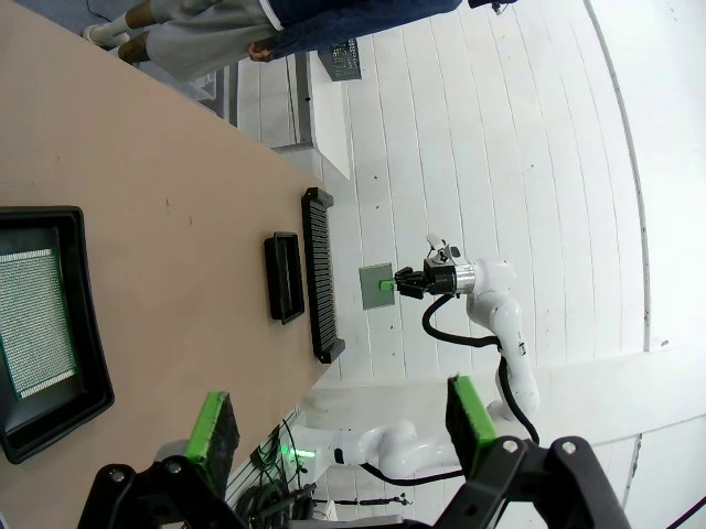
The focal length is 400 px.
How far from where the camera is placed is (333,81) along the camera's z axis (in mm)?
1617

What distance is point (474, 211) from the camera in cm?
215.2

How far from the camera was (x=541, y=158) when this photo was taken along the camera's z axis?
6.721ft

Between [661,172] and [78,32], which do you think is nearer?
[78,32]

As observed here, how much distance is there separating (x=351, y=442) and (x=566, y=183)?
72.18 inches

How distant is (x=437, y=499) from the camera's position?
223.2cm

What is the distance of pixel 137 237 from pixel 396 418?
6.785 ft

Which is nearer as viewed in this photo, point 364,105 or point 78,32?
point 78,32

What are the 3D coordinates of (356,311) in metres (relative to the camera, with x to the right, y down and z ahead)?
(0.037, 0.248, 2.309)

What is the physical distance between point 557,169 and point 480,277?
1510 millimetres

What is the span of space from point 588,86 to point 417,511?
113.93 inches

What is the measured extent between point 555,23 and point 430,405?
2.479 metres

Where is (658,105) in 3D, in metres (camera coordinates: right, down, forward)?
(1.927, -1.025, 1.808)

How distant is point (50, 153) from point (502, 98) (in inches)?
90.85

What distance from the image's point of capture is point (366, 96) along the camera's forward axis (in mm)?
2240

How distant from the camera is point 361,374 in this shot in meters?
2.307

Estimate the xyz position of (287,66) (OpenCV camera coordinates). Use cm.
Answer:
(-41.3, -132.4, 236.2)

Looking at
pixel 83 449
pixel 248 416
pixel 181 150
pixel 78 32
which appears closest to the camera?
pixel 83 449

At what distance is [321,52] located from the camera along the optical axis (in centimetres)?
141.6

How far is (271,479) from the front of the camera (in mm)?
995

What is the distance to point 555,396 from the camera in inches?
80.82

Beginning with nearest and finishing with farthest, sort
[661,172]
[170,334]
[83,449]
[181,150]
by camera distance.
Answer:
[83,449] → [170,334] → [181,150] → [661,172]
